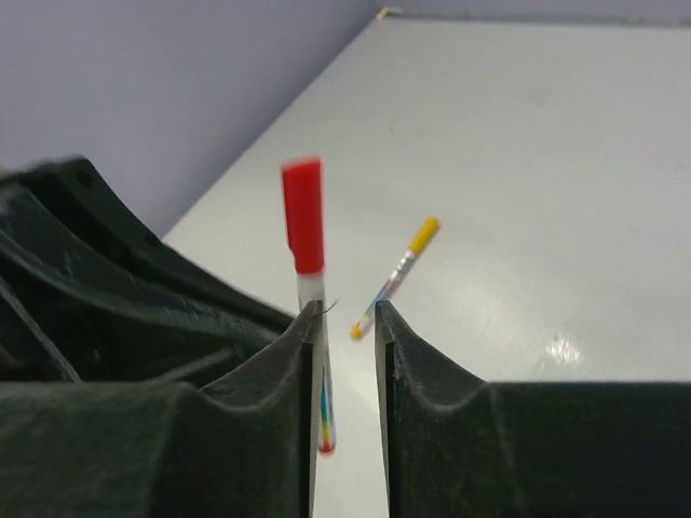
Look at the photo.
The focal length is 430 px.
Query: For someone opposite the camera, to bring the red cap at (300,175) closer to the yellow cap at (428,229), should I say move it to your right or left?
a) right
b) left
Result: b
Query: If the robot grabbed the yellow cap at (428,229) when it meant to grab the red cap at (300,175), did it err to the left or right?
a) left
b) right
Result: b
Query: Were both items moved onto the same ray from the camera without changing their distances, which would be the occluded one, the yellow cap at (428,229) or the red cap at (300,175)?
a) the red cap
b) the yellow cap
Result: b
